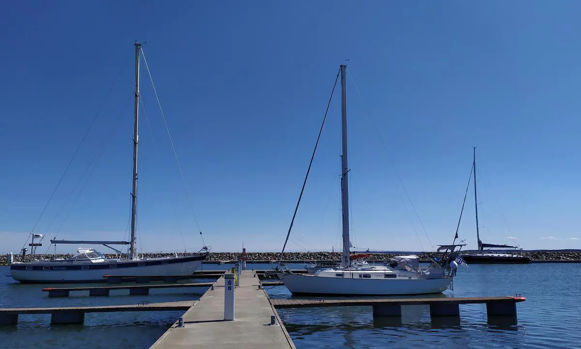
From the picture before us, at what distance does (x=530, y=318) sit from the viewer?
19.0 meters

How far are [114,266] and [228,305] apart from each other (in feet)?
90.7

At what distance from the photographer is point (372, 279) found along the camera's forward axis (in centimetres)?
2408

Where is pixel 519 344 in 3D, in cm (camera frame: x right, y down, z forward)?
(793, 589, 1411)

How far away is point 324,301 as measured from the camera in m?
17.6

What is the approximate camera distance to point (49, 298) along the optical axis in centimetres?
2717

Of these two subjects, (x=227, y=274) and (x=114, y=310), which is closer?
(x=227, y=274)

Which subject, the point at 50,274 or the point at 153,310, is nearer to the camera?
the point at 153,310

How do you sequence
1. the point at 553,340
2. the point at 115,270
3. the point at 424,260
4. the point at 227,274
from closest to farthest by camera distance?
the point at 227,274
the point at 553,340
the point at 115,270
the point at 424,260

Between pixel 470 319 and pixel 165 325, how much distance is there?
13639 mm

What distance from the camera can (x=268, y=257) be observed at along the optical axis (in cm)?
7719

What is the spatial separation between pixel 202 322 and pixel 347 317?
365 inches

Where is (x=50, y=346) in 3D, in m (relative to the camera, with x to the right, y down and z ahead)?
(-8.15, 5.84, 13.84)

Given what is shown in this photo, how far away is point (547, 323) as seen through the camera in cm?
1795

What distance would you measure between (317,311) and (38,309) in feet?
41.4

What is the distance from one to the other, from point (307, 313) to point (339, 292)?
3.89 meters

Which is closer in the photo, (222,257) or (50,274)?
(50,274)

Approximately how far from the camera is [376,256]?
74562 mm

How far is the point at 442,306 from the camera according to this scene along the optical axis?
18.9m

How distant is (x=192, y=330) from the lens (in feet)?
36.3

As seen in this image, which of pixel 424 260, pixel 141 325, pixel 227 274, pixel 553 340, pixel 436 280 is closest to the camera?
pixel 227 274

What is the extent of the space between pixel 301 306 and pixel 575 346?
9.83m

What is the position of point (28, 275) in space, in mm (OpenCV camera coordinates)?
(-24475, 9424, 38062)
